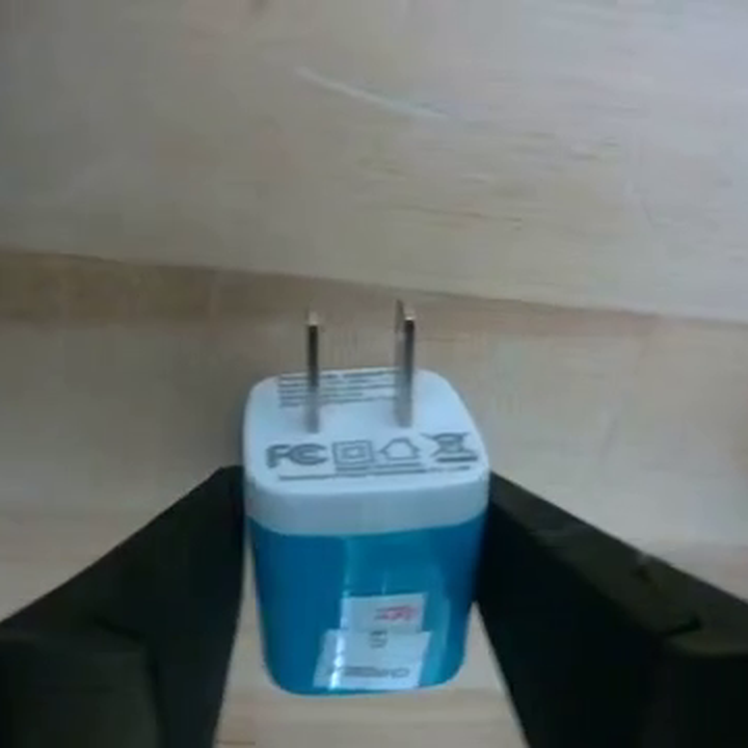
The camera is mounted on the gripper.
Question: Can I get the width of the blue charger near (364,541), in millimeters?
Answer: Around 32 mm, I'd say.

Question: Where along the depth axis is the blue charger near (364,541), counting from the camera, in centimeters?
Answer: The depth is 8.7 cm.

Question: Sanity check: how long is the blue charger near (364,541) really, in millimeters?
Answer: around 48 mm

